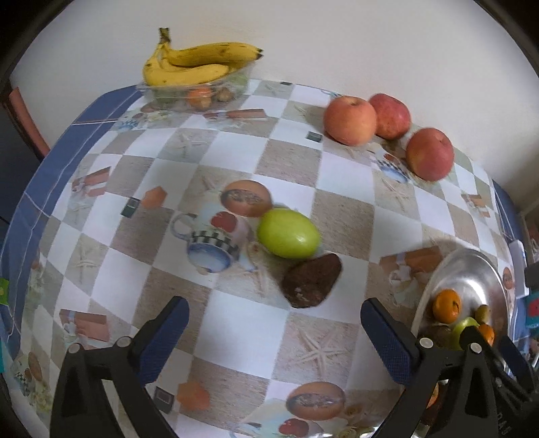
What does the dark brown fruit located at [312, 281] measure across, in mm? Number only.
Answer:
34
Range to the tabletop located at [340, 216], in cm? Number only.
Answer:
19.2
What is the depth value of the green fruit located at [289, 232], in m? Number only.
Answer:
0.151
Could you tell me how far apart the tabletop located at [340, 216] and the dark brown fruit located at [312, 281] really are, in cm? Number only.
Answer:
8.1
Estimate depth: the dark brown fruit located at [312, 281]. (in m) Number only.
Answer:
0.142
